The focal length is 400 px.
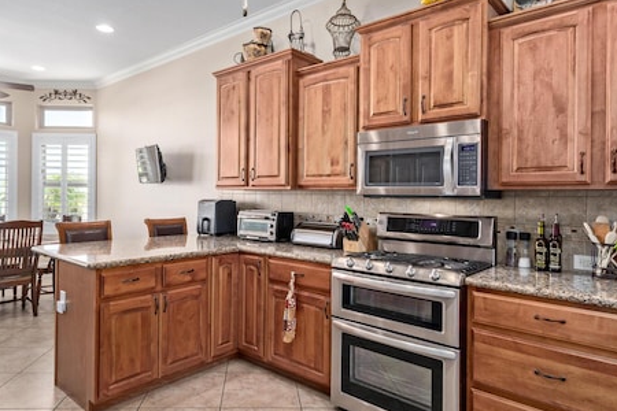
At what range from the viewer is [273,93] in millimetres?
3249

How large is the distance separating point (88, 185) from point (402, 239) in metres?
5.13

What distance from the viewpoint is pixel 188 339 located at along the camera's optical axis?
2788 mm

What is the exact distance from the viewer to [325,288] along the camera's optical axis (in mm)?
2673

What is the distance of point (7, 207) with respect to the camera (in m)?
5.60

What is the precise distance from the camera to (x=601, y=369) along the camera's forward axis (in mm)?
1840

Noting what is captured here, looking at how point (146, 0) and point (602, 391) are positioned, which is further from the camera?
point (146, 0)

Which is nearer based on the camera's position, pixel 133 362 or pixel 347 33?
pixel 133 362

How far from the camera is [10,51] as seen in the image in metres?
4.52

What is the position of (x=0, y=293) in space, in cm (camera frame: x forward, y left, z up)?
(483, 397, -115)

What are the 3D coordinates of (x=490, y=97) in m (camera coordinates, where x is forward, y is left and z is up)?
(2.39, -1.00, 0.61)

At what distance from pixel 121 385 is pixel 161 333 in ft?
1.22

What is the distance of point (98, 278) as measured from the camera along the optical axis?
2.23m

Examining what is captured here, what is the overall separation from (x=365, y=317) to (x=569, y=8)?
1.92 meters

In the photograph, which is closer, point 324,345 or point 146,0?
point 324,345

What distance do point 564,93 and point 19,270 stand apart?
4.73 meters

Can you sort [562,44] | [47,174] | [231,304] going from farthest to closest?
[47,174], [231,304], [562,44]

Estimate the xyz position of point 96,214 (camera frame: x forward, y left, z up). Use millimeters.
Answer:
(5953, 3303, -140)

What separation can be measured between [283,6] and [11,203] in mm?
5043

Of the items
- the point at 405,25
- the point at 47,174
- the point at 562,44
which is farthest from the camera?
the point at 47,174

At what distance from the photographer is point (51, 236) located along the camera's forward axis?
582cm

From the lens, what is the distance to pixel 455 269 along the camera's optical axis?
2.21 metres

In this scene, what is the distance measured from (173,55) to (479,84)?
12.2 feet
